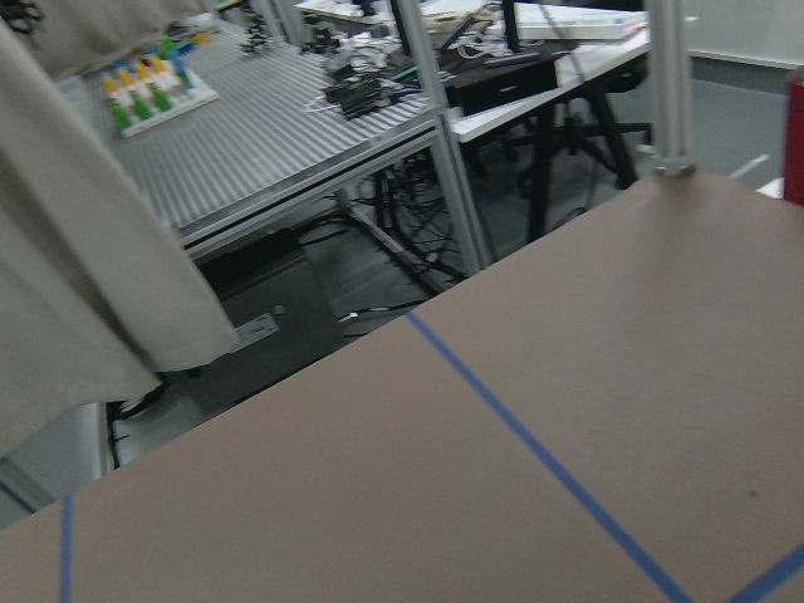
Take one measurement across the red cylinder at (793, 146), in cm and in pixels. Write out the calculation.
Real size ≈ 13.0 cm
Edges: (793, 70), (793, 201)
Size in pixels = 201 − 70 = 131 px
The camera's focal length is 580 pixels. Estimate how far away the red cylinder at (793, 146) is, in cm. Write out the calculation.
Distance from the camera = focal length × real size ÷ size in pixels = 580 × 13.0 ÷ 131 = 57.6 cm
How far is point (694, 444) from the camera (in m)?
0.438
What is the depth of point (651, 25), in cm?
61.1
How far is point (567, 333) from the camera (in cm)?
56.3
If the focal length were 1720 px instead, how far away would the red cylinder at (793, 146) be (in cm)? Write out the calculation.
Distance from the camera = focal length × real size ÷ size in pixels = 1720 × 13.0 ÷ 131 = 170.7 cm
